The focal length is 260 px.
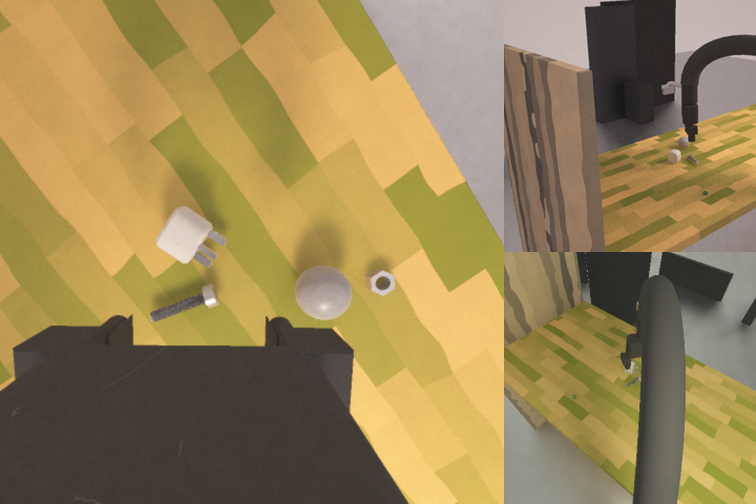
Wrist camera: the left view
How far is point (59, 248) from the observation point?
0.713ft

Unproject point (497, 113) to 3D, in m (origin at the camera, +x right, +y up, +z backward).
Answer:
(0.759, 0.433, -0.892)

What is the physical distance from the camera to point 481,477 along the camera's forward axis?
27.7 cm

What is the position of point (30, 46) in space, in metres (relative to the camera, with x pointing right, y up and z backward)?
(-0.175, 0.162, -0.195)

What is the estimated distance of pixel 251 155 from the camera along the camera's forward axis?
8.62 inches

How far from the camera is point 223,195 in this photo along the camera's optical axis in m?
0.222

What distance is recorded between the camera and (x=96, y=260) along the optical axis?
221 mm

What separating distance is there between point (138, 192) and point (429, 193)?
24.5 cm

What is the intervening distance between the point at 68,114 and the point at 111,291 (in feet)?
0.493

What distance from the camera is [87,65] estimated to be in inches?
7.86

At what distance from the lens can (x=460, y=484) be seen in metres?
0.277

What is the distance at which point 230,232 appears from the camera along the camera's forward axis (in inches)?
8.92

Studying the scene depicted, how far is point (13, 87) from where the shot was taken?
19.7cm

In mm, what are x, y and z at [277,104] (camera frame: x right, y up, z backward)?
(19, 118, -215)
